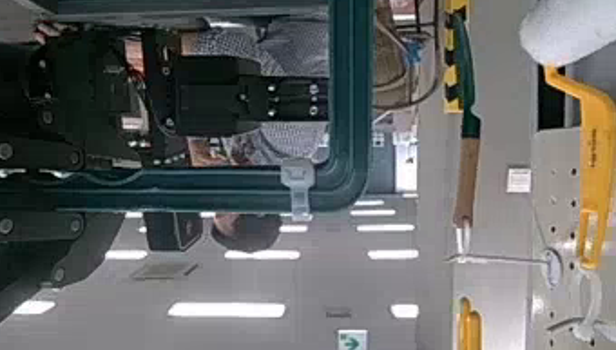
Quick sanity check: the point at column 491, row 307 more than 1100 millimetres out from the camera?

Yes.

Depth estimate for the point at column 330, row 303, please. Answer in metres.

3.621 metres.

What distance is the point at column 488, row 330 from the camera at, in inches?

81.2 inches.

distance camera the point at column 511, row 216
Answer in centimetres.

202.6 centimetres.

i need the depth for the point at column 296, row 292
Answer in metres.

3.788 metres.

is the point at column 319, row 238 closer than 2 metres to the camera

No.

